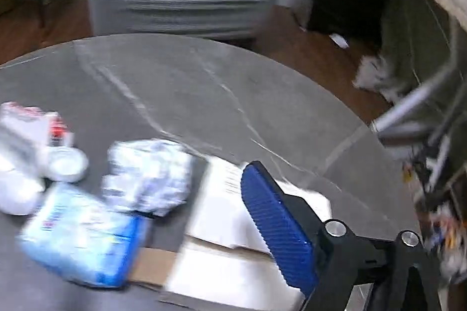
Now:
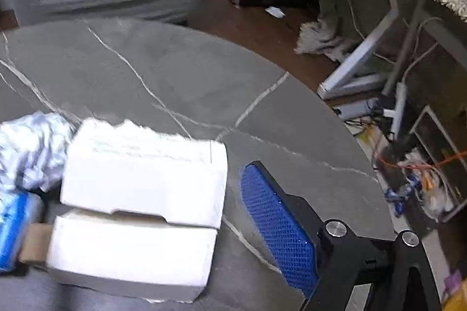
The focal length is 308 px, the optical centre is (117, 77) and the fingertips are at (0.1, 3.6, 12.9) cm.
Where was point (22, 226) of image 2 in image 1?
[133, 247]
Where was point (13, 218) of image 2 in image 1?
[128, 239]
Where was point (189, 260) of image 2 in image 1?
[277, 290]
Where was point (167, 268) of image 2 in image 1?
[257, 296]
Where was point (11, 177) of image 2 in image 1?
[129, 200]
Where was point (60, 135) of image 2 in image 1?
[180, 165]
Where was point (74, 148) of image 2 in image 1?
[209, 187]
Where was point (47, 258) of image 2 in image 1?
[165, 281]
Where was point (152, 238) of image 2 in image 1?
[255, 271]
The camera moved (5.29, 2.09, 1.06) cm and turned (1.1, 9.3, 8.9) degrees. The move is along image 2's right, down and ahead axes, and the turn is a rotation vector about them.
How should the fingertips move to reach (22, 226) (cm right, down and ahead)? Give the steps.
Same point in image 1: (133, 247)
Lens distortion: too large to triangulate
Depth by eye ≈ 14.9 cm
Right of the camera ≈ -5.2 cm
Down from the camera ≈ 8.1 cm
From the fingertips = (right, down, depth) - fingertips = (-5.2, 8.1, 14.9) - (0.1, 3.6, 12.9) = (-5.3, 4.5, 2.0) cm
Between the fingers? no
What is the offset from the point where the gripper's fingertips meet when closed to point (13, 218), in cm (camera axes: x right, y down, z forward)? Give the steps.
Same point in image 1: (128, 239)
Lens distortion: too large to triangulate
Depth by eye ≈ 15.2 cm
Right of the camera ≈ -5.8 cm
Down from the camera ≈ 7.9 cm
From the fingertips = (right, down, depth) - fingertips = (-5.8, 7.9, 15.2) - (0.1, 3.6, 12.9) = (-5.9, 4.3, 2.3) cm
Between the fingers? no
